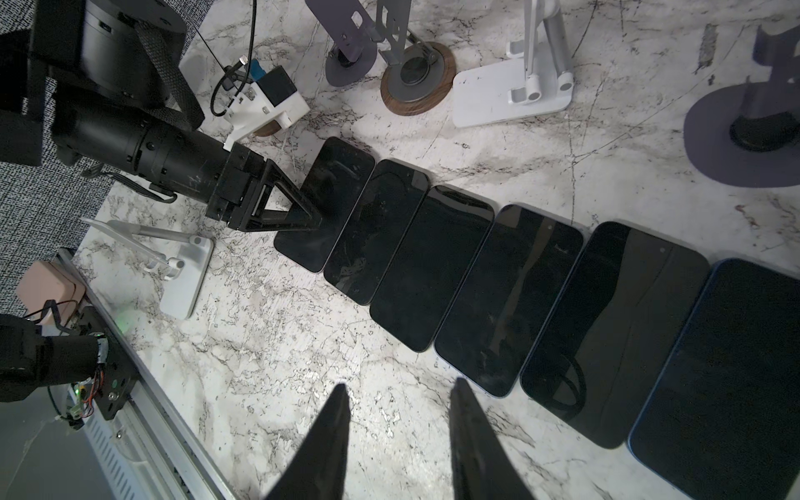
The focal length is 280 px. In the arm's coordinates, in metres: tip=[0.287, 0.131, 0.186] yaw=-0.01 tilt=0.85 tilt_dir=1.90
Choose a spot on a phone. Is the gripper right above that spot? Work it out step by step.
Phone: pixel (529, 252)
Going straight down, the gripper lands at: (454, 361)
Offset right in the image ~ 0.071 m
Offset up in the image ~ 0.083 m
Image right, in the arm's axes = (cos(yaw), sin(yaw)) = (cos(-0.01), sin(-0.01)) = (1.000, -0.010)
Image up, in the arm's axes = (-sin(yaw), cos(yaw)) = (0.010, 1.000)
Move = offset right * image right + offset up * image up = 0.071 * (1.000, -0.010) + 0.083 * (0.010, 1.000) = (0.072, 0.082) m
New position = tip + move = (0.287, 0.131) + (0.072, 0.082) = (0.359, 0.213) m
Length of the move = sqrt(0.072**2 + 0.082**2) = 0.109 m
Lined up (within 0.02 m)? 0.109 >= 0.02, so no
